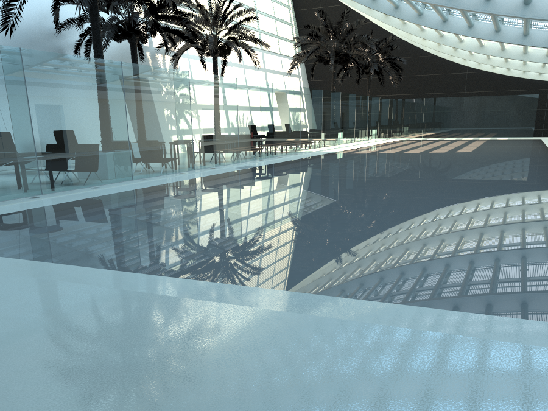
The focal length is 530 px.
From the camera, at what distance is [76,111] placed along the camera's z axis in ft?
37.7

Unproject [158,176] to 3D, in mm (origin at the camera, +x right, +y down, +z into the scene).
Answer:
(-3023, -739, 14130)

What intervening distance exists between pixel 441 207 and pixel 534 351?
5.77 meters

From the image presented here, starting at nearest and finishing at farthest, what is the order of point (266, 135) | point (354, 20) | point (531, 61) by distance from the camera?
point (266, 135) → point (531, 61) → point (354, 20)

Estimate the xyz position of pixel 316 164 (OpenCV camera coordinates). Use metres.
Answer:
(1.40, -1.31, 17.93)

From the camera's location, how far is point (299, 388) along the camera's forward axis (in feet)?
8.46

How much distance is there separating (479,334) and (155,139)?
11806 mm

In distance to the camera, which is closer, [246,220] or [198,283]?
[198,283]

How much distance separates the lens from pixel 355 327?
3.41 meters

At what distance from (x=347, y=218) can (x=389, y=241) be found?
1556 millimetres

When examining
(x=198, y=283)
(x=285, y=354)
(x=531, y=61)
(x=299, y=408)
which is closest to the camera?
(x=299, y=408)

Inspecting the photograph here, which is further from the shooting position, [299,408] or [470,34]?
[470,34]

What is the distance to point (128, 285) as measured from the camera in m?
4.51

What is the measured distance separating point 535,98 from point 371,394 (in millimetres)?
37983

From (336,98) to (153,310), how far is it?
24.9 metres

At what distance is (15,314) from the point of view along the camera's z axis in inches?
147

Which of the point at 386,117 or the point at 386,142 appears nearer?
the point at 386,142

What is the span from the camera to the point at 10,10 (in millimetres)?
13317

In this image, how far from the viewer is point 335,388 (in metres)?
2.58

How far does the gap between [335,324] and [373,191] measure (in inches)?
294

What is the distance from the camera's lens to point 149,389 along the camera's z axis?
2585mm

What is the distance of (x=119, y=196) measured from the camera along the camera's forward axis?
1050 cm

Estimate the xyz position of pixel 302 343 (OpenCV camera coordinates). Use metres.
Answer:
(0.18, 0.83, 3.16)
